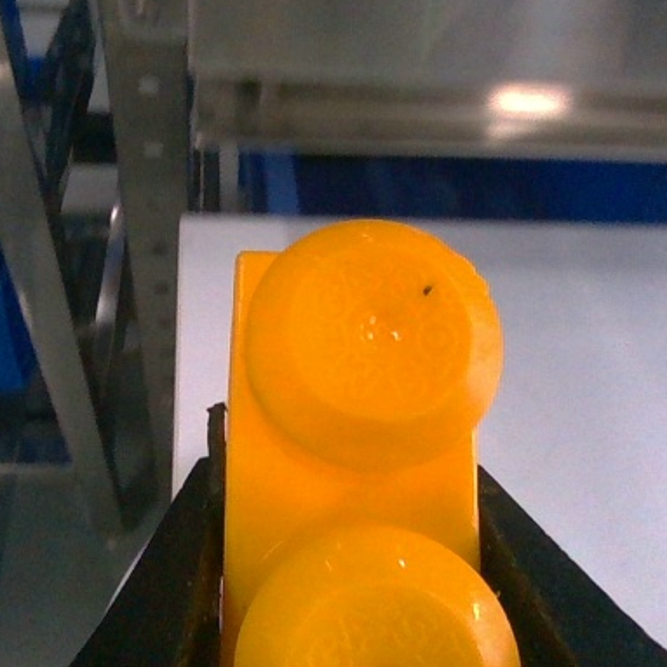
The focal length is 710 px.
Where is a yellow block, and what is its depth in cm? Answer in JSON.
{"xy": [368, 331], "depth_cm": 7.1}
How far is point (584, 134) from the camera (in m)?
0.301
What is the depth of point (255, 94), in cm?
29.1
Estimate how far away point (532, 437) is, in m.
0.308
